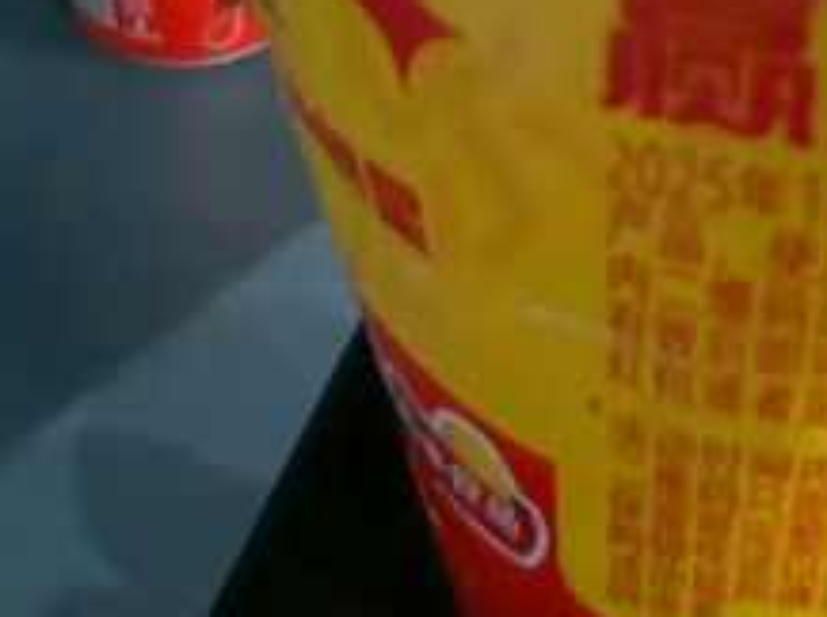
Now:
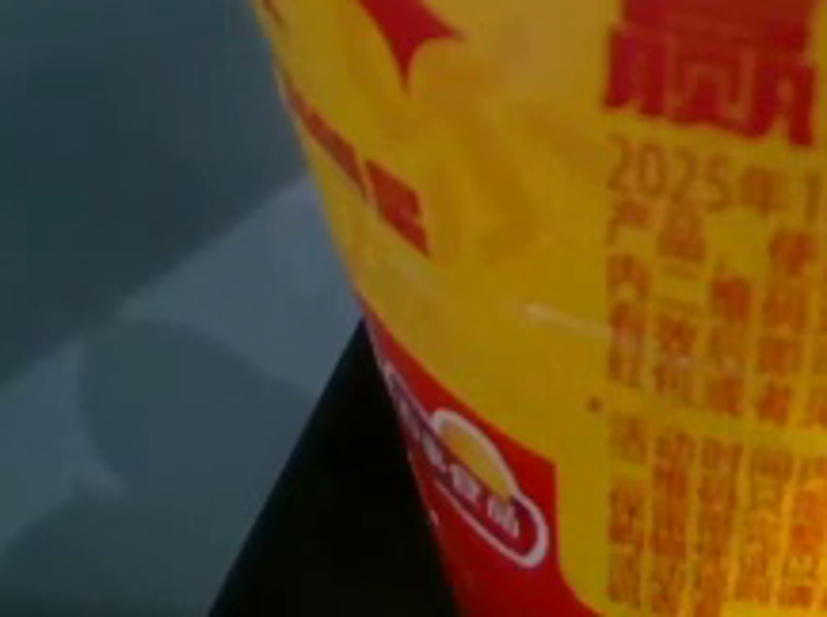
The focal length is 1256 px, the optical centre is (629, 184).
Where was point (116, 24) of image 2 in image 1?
[32, 158]
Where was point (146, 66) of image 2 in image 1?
[60, 197]
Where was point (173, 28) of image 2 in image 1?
[87, 158]
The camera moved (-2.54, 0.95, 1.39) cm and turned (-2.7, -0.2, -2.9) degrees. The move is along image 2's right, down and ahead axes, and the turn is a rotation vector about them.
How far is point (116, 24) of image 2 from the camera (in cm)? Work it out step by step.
In image 1: (32, 158)
Lens distortion: small
With the camera's turn undone = (32, 158) rotated by (2.7, 0.2, 2.9) degrees = (39, 69)
Parallax in x = 39 - 116 = -77 px
Pixels from centre = 39 - 629 = -590 px
Depth = (focal length * move right - pixels from centre * move ahead) / parallax = (1256 * (-2.54) - (-590) * 1.39) / (-77) = (-3190.24 - (-820.1)) / (-77) = -2370.14 / (-77) = 30.8 cm
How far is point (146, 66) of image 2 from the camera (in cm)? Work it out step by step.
In image 1: (60, 197)
Lens distortion: small
With the camera's turn undone = (60, 197) rotated by (2.7, 0.2, 2.9) degrees = (66, 109)
Parallax in x = 66 - 146 = -80 px
Pixels from centre = 66 - 629 = -563 px
Depth = (focal length * move right - pixels from centre * move ahead) / parallax = (1256 * (-2.54) - (-563) * 1.39) / (-80) = (-3190.24 - (-782.57)) / (-80) = -2407.67 / (-80) = 30.1 cm
